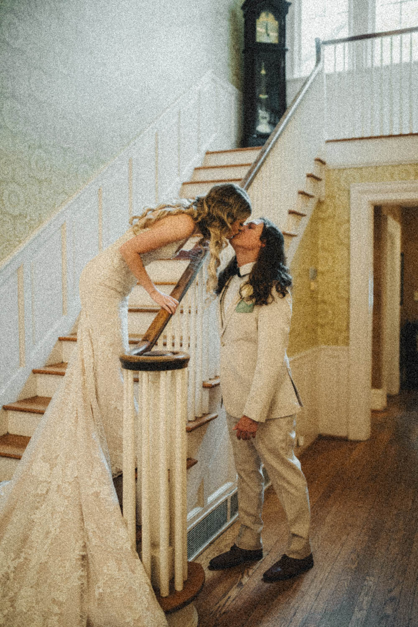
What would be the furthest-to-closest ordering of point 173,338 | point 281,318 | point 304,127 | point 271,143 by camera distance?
point 304,127 → point 271,143 → point 173,338 → point 281,318

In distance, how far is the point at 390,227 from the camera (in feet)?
21.0

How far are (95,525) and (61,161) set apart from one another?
242cm

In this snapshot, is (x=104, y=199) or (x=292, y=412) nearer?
(x=292, y=412)

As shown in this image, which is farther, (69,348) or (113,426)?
(69,348)

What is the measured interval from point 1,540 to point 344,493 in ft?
7.44

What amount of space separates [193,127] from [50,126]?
203 cm

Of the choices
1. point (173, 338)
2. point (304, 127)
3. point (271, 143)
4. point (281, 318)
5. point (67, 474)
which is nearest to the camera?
point (67, 474)

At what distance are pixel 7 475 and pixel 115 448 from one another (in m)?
0.84

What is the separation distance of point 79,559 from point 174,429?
20.6 inches

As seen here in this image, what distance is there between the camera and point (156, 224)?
206cm

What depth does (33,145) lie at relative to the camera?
3.11m

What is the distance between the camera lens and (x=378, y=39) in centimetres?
606

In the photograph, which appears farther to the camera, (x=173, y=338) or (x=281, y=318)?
(x=173, y=338)

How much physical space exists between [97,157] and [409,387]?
217 inches

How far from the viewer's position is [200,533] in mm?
2559

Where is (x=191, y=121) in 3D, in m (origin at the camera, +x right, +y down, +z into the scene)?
(-0.17, -1.85, 4.95)

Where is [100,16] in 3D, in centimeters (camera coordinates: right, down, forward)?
(-78, -214, 370)

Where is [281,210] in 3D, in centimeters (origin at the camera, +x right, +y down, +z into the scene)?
(49, -71, 350)

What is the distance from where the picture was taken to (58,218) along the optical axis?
10.7 feet

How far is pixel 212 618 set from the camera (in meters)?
2.03

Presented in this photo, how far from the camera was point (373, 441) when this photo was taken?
454cm

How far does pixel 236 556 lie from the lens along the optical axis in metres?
2.40
